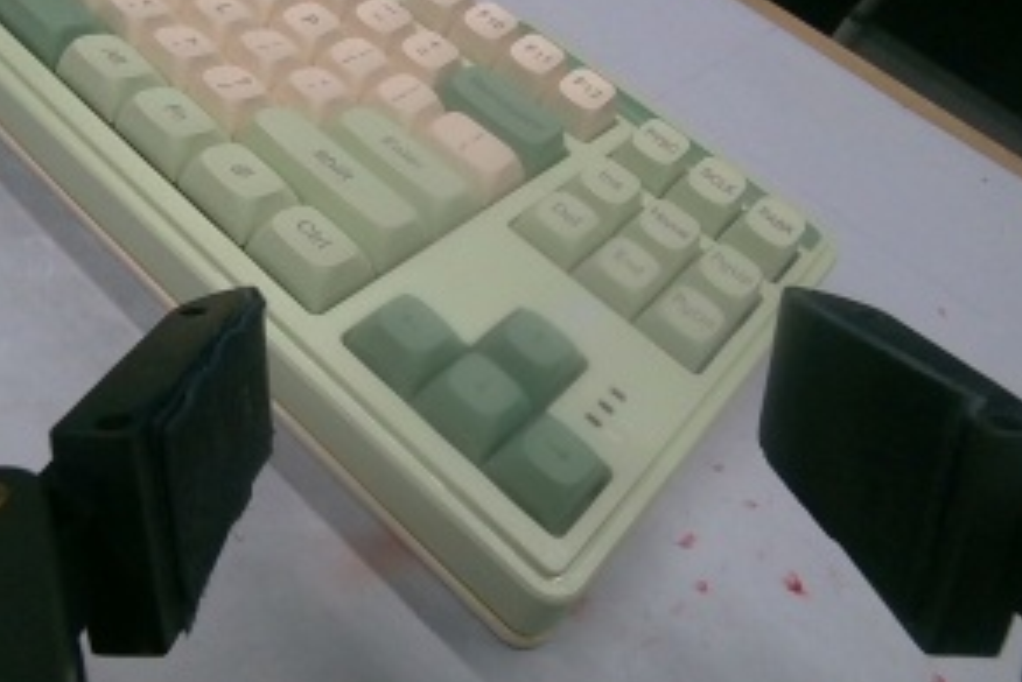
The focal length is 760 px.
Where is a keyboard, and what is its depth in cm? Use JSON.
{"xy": [330, 138], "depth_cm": 18.9}
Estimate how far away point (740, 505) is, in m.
0.187
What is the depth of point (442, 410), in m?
0.146
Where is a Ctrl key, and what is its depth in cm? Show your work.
Location: (302, 250)
Opposite edges: (273, 221), (347, 295)
Apparent size = √((347 − 273)² + (295 − 221)²) = 105 px
Actual size ≈ 2.2 cm
Distance = focal length × actual size / apparent size = 760 × 2.2 / 105 = 15.9 cm
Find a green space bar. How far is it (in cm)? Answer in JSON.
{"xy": [33, 5], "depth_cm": 18.4}
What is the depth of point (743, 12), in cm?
41.2
